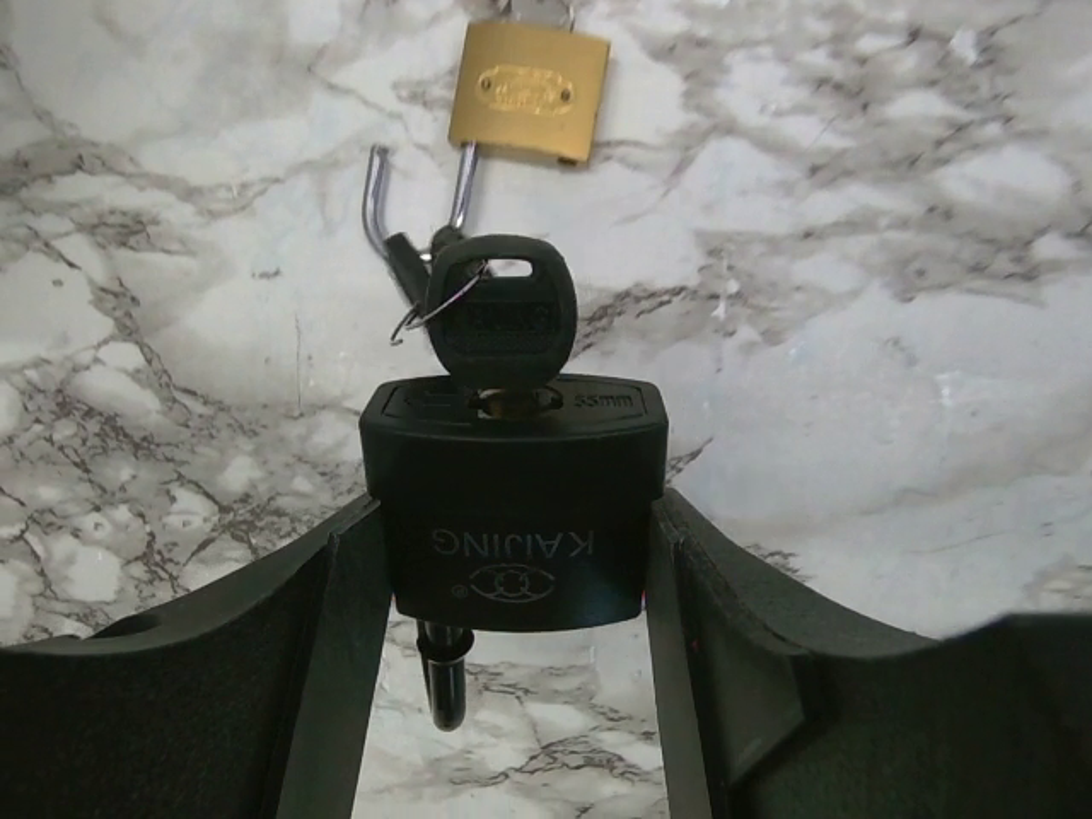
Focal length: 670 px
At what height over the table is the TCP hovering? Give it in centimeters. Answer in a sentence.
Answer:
To bring its tips level with the table, the hand must descend 8.3 centimeters.
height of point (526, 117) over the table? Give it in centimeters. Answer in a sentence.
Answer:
Measured up from the table, point (526, 117) is at 1.6 centimeters.
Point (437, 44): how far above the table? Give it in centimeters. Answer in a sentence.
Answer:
Point (437, 44) is 0.0 centimeters above the table.
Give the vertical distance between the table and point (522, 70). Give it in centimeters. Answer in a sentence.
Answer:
Point (522, 70) is 1.7 centimeters above the table.
